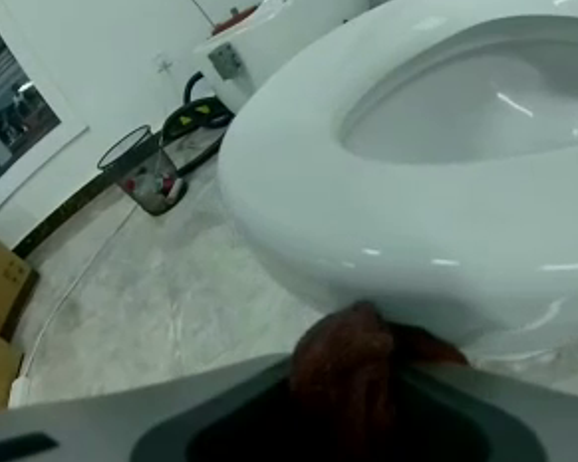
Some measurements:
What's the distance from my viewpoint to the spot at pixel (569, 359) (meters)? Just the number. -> 0.308
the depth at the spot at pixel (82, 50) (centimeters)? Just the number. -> 125.5
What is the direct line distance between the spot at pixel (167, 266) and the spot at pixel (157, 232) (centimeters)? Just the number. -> 21.4
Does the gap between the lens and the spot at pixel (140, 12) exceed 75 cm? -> yes
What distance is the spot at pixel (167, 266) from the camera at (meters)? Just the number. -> 0.903
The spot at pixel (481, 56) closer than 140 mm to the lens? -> no
